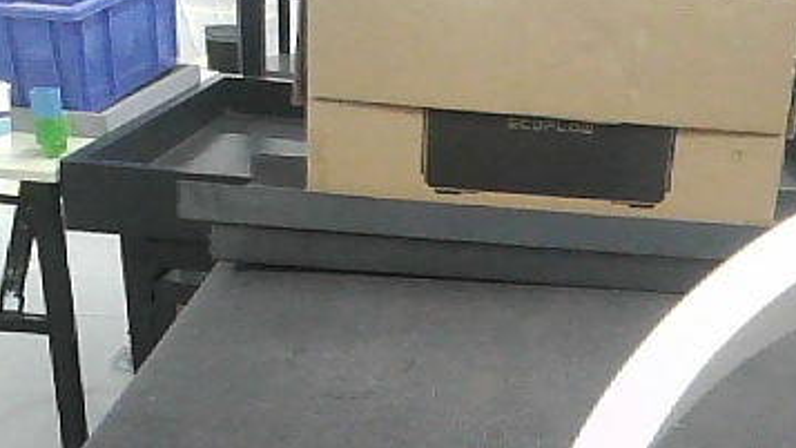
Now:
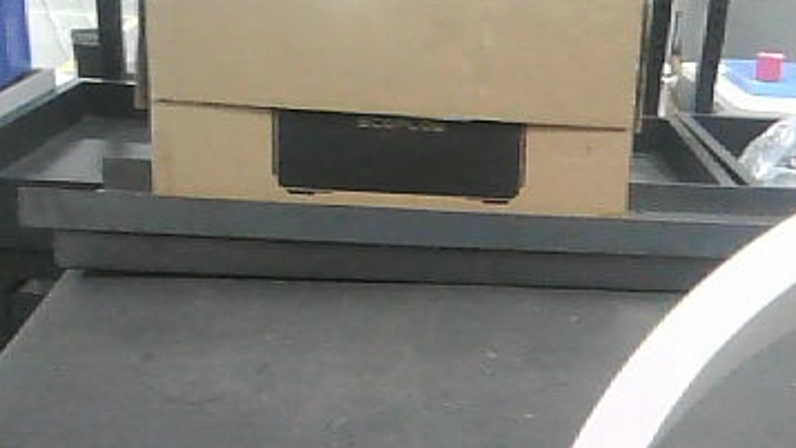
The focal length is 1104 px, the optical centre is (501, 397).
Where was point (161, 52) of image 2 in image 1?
[320, 51]
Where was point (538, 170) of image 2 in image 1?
[686, 175]
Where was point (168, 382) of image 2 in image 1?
[320, 376]
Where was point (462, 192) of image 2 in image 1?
[609, 196]
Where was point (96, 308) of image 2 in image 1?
[248, 301]
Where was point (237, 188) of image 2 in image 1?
[387, 186]
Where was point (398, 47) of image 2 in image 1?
[552, 49]
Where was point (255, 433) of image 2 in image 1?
[406, 431]
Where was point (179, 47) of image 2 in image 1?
[338, 47]
